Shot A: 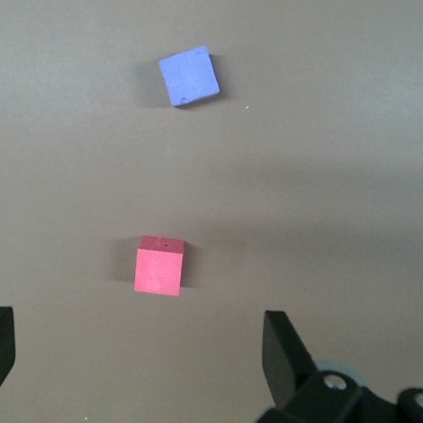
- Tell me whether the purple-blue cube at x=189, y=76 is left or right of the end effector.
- Right
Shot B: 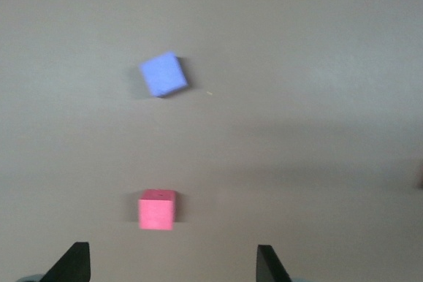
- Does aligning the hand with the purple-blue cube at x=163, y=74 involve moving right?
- No
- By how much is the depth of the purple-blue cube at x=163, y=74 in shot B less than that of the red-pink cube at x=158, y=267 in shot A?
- 7.3 cm
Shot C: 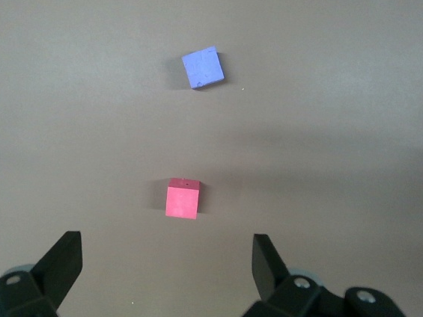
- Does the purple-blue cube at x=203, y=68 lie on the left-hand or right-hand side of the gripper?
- Right
